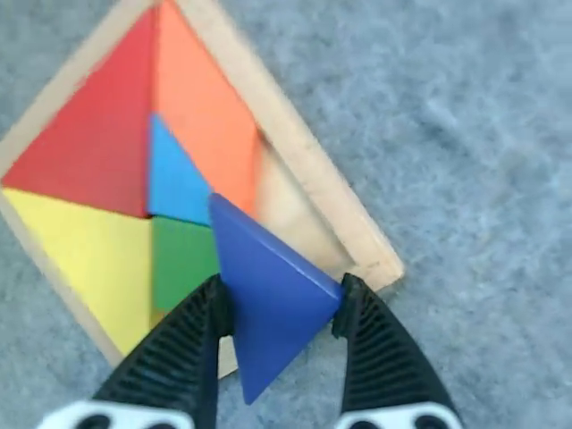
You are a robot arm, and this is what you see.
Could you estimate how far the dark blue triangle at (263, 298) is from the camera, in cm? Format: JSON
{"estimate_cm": 11.8}

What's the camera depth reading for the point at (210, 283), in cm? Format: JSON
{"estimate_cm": 11.8}

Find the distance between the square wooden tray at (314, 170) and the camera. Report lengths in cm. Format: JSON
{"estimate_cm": 12.0}

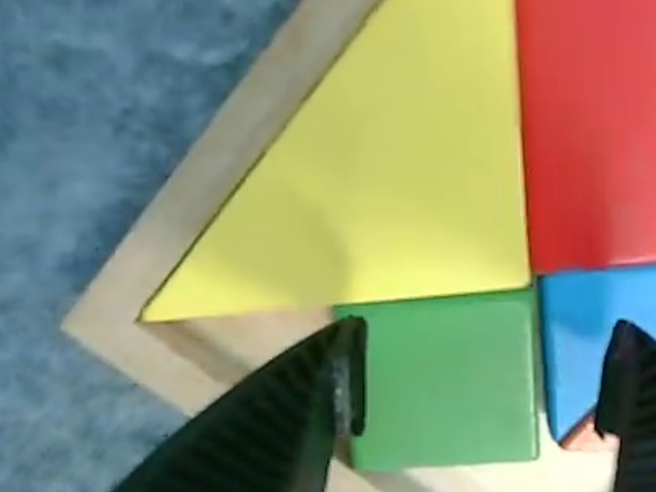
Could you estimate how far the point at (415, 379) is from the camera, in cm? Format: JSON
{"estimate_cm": 13.6}

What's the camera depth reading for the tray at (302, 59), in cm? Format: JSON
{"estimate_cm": 11.8}

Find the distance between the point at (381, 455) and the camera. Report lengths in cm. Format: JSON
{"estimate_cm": 14.2}

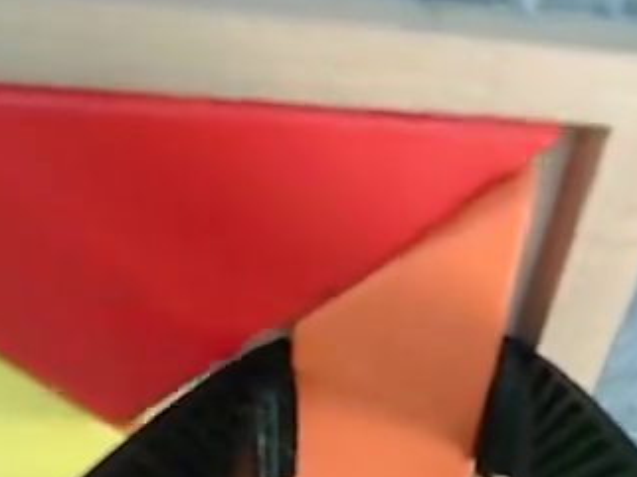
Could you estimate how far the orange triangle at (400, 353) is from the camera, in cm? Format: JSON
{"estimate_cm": 10.9}

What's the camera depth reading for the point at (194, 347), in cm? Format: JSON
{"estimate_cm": 11.0}

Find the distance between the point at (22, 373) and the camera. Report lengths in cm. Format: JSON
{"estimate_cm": 11.3}

